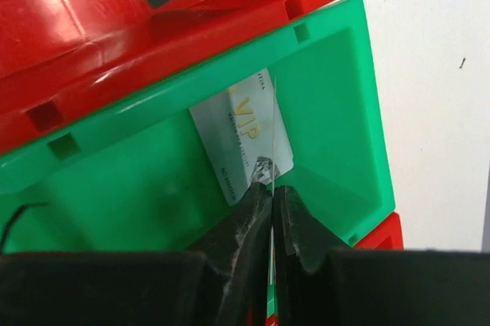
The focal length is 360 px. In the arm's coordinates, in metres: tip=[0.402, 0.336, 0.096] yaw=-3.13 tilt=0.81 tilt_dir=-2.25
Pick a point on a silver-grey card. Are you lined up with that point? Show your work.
Silver-grey card: pixel (240, 132)
Where the gripper would land, going straight down: (202, 144)
Offset right in the picture ≈ 0.025 m
Offset up in the picture ≈ 0.004 m
Picture right, in the arm's axes = (cos(yaw), sin(yaw)) = (cos(-3.13), sin(-3.13)) = (-1.000, -0.012)
Picture up, in the arm's axes = (-sin(yaw), cos(yaw)) = (0.012, -1.000)
Move = offset right · picture right + offset up · picture up = 0.025 · (-1.000, -0.012) + 0.004 · (0.012, -1.000) = (-0.025, -0.004) m
New position = tip + move = (0.402, 0.336) + (-0.025, -0.004) = (0.377, 0.332) m
Length of the move = √((-0.025)² + (-0.004)²) = 0.025 m
Lined up (within 0.02 m)? 0.025 ≥ 0.02, so no
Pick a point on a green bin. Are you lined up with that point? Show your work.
Green bin: pixel (344, 95)
Where the gripper would land, going straight down: (202, 144)
Offset right in the picture ≈ 0.047 m
Offset up in the picture ≈ 0.033 m
Picture right, in the arm's axes = (cos(yaw), sin(yaw)) = (cos(-3.13), sin(-3.13)) = (-1.000, -0.012)
Picture up, in the arm's axes = (-sin(yaw), cos(yaw)) = (0.012, -1.000)
Move = offset right · picture right + offset up · picture up = 0.047 · (-1.000, -0.012) + 0.033 · (0.012, -1.000) = (-0.047, -0.034) m
New position = tip + move = (0.402, 0.336) + (-0.047, -0.034) = (0.355, 0.302) m
Length of the move = √((-0.047)² + (-0.034)²) = 0.058 m
Lined up (within 0.02 m)? 0.058 ≥ 0.02, so no
